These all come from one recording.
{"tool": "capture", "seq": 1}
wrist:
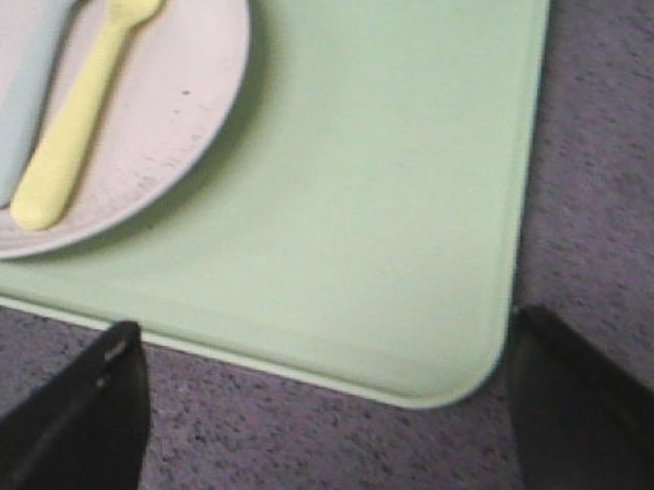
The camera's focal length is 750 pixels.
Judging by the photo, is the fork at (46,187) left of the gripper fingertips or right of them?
Left
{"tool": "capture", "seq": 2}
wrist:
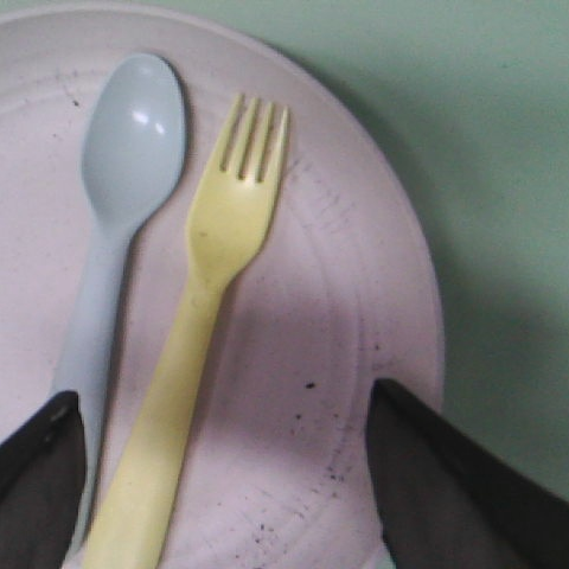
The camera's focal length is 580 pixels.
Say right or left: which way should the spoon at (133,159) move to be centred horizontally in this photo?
Right
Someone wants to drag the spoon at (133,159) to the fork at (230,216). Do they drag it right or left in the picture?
Right
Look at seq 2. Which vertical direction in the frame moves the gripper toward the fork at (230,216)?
Up
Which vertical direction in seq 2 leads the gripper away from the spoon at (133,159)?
Down
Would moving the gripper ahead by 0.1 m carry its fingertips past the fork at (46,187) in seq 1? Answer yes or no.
No
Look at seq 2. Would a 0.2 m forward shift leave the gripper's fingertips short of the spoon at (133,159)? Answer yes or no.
No
